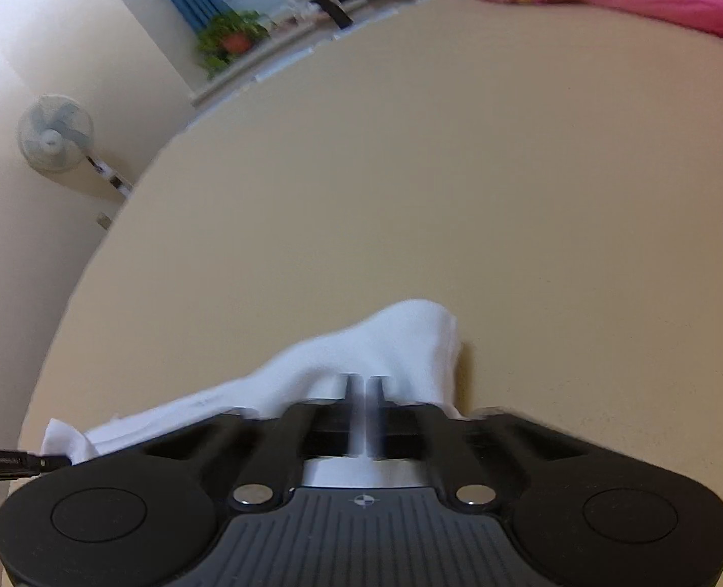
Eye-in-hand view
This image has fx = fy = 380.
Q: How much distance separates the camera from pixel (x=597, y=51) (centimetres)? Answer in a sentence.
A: I'd estimate 37.4 centimetres.
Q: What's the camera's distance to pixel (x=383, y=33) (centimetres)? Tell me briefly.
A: Maybe 81.9 centimetres.
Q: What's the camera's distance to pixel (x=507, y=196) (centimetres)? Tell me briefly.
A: Estimated at 29.1 centimetres.
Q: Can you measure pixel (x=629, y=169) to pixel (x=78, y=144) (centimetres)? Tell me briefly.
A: Roughly 203.1 centimetres.
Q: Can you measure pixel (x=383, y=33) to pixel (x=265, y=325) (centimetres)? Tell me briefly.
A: Looks like 86.7 centimetres.
